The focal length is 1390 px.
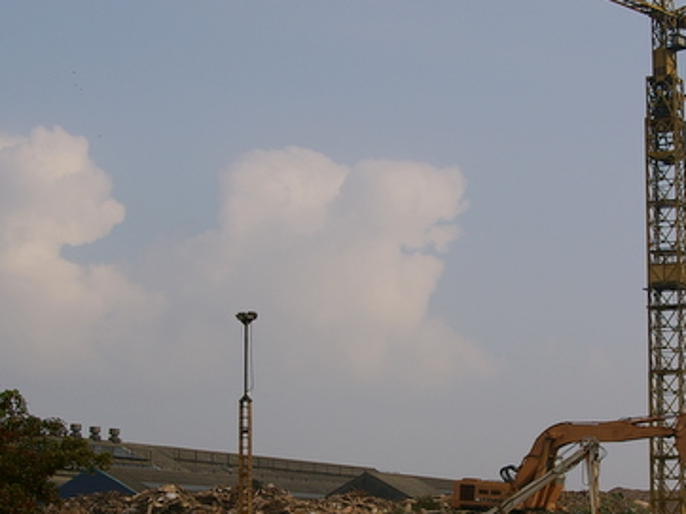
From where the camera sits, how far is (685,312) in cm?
5621

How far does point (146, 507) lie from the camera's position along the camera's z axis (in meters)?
49.9

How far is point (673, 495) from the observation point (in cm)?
5416

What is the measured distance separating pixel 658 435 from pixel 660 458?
1315 centimetres

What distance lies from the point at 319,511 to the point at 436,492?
22.9 metres

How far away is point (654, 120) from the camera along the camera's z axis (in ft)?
195

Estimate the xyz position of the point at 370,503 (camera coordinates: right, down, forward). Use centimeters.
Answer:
(115, 1035, 5793)

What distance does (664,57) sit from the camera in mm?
61225

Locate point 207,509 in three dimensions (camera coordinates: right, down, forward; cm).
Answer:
(-485, 902, 4960)

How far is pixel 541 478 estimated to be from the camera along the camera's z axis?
38351 mm

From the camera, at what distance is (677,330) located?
5619 centimetres

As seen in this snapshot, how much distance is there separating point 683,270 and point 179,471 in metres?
29.7

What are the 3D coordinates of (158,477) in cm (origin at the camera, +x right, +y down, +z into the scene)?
(-871, 1038, 6556)

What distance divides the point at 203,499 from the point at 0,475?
34.8 m

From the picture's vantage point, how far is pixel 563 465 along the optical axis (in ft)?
127

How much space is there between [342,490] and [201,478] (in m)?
7.06

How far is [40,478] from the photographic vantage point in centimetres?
1846

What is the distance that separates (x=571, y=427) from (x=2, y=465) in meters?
25.0
